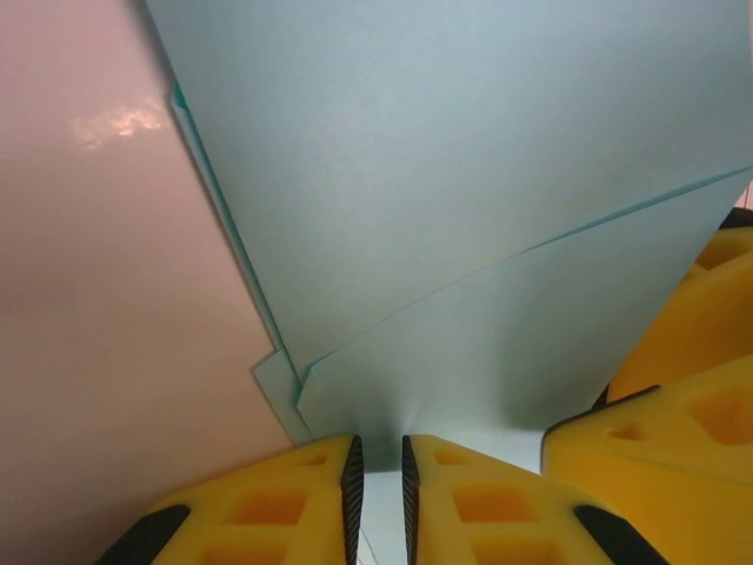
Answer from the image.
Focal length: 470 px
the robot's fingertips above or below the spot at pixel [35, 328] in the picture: Below.
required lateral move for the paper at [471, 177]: Right.
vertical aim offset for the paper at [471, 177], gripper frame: Up: 5 centimetres.
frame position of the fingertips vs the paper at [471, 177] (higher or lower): Lower.
